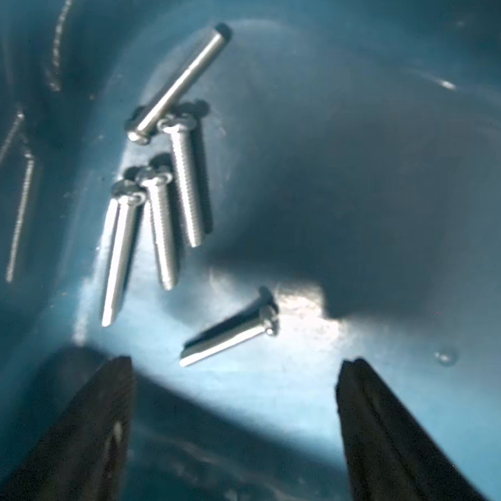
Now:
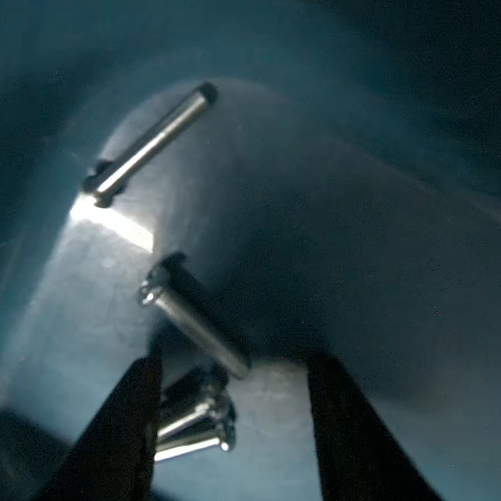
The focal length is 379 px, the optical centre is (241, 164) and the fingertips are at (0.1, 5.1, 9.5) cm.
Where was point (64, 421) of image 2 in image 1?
[134, 349]
